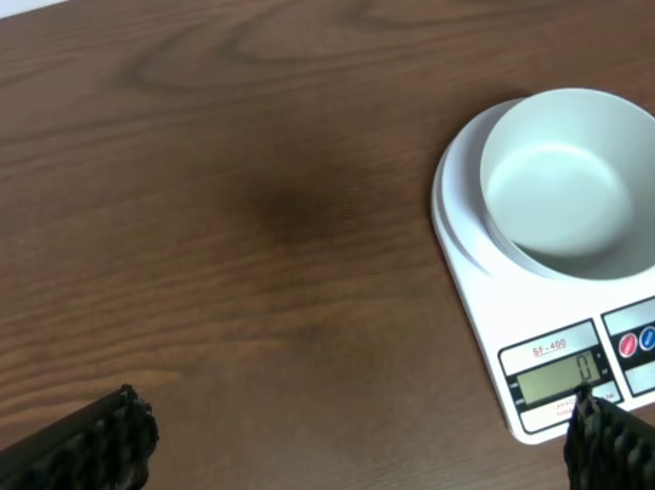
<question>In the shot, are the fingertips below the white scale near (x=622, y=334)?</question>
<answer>yes</answer>
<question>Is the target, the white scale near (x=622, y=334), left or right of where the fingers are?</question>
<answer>right</answer>
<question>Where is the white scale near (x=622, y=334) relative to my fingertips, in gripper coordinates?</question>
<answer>16.8 cm right, 10.4 cm down and 17.6 cm forward</answer>
